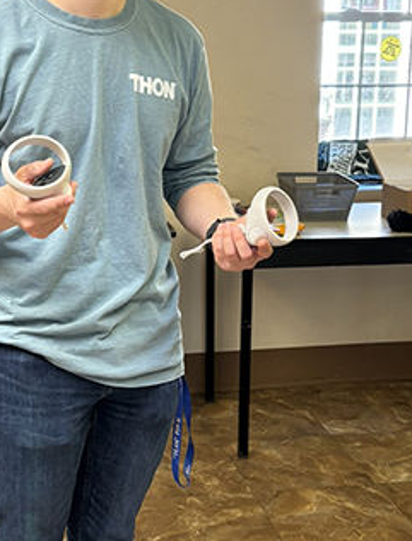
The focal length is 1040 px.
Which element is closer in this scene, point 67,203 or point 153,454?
point 67,203

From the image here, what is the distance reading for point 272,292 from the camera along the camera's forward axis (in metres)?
4.01

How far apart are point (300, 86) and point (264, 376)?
112 centimetres

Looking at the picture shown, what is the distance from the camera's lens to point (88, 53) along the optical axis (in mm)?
1586

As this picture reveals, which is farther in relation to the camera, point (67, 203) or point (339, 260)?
point (339, 260)

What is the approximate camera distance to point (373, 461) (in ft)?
11.3

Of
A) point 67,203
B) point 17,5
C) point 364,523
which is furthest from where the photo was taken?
point 364,523

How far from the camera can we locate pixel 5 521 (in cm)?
171

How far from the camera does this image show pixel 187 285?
3947mm

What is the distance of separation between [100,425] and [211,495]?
1.45 meters

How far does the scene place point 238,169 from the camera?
387cm

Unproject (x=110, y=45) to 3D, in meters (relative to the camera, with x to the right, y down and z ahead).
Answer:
(-0.15, -0.35, 1.61)

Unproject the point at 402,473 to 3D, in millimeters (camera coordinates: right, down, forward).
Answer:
(625, 646, 3353)

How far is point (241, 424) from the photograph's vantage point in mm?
3474

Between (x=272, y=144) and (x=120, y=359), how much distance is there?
2.32 m

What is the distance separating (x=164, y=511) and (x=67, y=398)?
1.48m

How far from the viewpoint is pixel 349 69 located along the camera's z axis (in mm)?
4178

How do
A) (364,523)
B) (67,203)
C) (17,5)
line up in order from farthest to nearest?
1. (364,523)
2. (17,5)
3. (67,203)

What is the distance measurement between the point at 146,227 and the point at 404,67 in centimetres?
283

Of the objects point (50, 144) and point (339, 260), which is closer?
point (50, 144)

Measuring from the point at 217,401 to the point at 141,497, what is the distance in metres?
2.09

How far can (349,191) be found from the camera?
3.67m

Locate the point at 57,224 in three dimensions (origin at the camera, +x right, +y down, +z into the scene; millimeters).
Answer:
(-196, -61, 1371)
